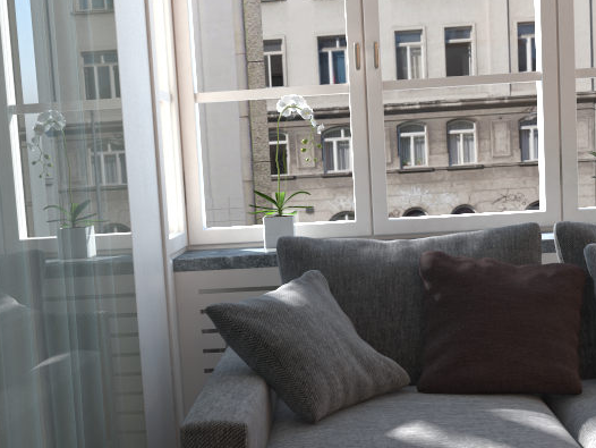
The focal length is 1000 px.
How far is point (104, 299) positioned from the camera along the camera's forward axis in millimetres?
2439

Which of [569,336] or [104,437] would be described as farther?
[569,336]

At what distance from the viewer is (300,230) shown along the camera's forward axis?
372 centimetres

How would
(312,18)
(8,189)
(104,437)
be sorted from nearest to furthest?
1. (8,189)
2. (104,437)
3. (312,18)

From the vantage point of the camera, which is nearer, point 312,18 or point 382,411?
point 382,411

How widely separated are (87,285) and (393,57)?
190ft

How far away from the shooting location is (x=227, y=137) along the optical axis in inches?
2407

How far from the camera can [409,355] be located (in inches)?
117

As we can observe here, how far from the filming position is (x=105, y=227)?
2499 mm

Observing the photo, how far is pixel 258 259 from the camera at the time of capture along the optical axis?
342 cm

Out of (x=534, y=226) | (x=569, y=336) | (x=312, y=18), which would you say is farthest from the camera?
(x=312, y=18)

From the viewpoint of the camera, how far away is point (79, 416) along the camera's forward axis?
215 cm

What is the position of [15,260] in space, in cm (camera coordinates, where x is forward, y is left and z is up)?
(180, 51, -7)

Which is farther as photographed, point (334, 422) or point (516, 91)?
point (516, 91)

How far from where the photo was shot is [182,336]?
345 cm

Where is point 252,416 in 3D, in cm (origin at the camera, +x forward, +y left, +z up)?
(229, 11, -44)

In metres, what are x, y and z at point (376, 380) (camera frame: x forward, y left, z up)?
(2.78, -0.22, -0.44)

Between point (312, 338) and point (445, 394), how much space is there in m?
0.43

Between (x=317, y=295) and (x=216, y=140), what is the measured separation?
58.8 metres

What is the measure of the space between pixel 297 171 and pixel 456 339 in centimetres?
5835

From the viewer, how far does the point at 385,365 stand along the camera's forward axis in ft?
9.28

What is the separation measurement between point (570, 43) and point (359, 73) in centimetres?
75

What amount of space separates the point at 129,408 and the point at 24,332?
2.85 ft
